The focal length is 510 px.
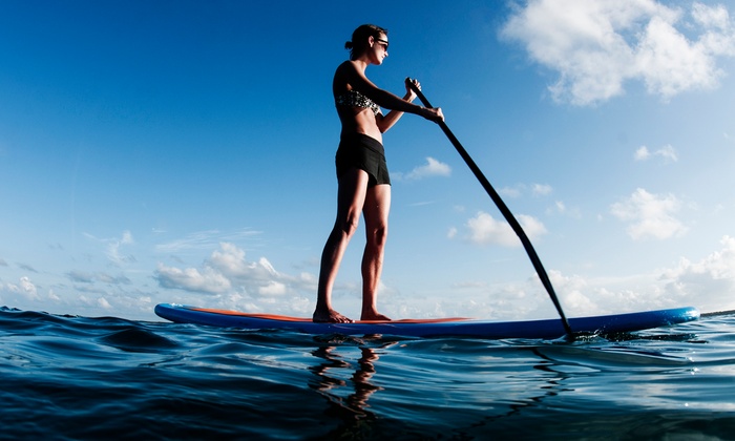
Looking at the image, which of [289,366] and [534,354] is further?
[534,354]

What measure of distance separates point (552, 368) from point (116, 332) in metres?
2.56

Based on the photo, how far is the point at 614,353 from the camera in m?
2.63

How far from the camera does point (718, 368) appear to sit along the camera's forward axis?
2344 mm

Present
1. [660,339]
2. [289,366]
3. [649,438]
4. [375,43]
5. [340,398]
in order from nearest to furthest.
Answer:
[649,438]
[340,398]
[289,366]
[660,339]
[375,43]

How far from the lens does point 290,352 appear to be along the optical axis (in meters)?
2.61

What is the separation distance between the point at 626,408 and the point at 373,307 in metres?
2.72

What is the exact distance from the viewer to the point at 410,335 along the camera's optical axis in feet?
11.2

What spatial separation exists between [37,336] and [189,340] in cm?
87

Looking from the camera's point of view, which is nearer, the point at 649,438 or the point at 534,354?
the point at 649,438

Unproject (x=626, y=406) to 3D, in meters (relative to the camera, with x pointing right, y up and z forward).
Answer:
(0.81, -0.58, 1.59)

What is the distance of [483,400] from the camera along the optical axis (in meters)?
1.69

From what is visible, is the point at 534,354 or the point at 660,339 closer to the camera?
the point at 534,354

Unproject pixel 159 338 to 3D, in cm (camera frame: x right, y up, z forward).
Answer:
(-123, -70, 301)

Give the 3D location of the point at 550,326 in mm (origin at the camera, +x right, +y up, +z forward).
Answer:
(1236, -712, 3432)

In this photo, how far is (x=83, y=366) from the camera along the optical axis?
2020mm

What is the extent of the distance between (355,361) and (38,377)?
122cm

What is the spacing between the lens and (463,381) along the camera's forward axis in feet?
6.68

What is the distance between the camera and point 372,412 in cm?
148

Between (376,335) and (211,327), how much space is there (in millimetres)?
1515

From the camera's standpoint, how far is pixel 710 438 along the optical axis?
1.33 metres

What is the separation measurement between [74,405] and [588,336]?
3.01 metres

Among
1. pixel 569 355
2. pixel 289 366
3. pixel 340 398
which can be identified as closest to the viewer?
pixel 340 398
